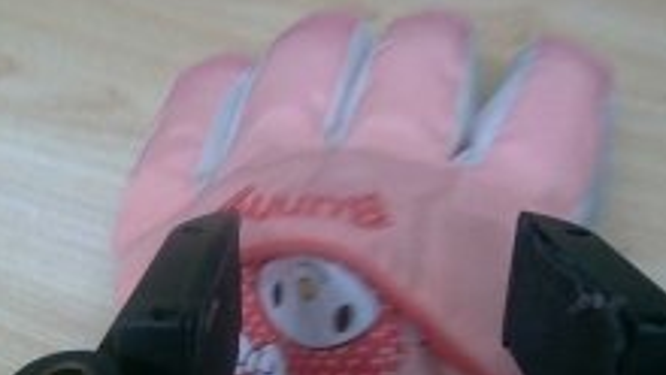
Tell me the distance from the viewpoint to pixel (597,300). The depth is 0.075 m.
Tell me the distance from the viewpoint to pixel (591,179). Close to 0.136 m.
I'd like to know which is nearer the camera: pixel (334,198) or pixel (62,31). pixel (334,198)
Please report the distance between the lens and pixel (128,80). Maybe 0.197 m.
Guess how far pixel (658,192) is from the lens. Roughly 0.186 m.
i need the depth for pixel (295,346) Estimated at 0.114 m.
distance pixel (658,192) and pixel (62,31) Roughly 0.183 m.
